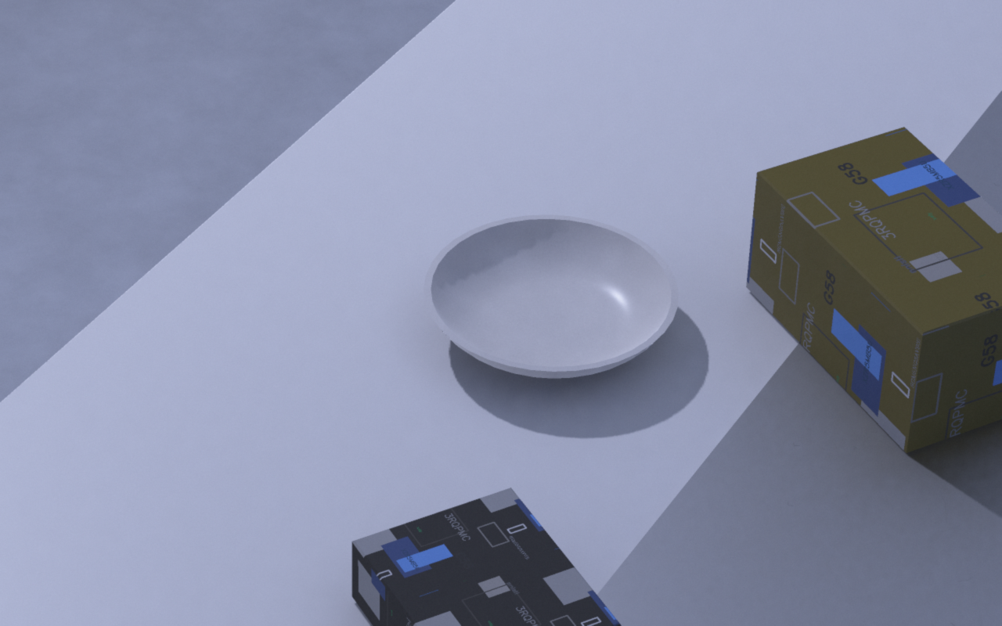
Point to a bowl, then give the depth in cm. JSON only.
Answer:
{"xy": [550, 295], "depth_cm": 133.4}

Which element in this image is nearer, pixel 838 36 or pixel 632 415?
pixel 632 415

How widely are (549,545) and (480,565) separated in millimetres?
28

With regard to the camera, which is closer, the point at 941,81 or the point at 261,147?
the point at 941,81

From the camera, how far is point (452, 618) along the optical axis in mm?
1142

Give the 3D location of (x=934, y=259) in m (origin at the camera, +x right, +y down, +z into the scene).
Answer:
(0.172, -0.021, 1.264)

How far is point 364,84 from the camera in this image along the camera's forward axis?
1461 millimetres

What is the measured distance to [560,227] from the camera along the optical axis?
4.422 ft

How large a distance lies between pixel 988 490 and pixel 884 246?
0.10 meters

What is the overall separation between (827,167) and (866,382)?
0.312ft

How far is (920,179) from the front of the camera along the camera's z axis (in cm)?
130.6

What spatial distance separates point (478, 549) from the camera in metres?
1.17

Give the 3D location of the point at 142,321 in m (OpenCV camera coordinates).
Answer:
(-0.149, 0.003, 1.320)

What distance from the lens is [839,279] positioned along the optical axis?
1272mm

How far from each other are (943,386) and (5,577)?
371mm

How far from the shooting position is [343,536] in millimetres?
1220

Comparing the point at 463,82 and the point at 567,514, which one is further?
the point at 463,82

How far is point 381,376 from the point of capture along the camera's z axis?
129.6 centimetres
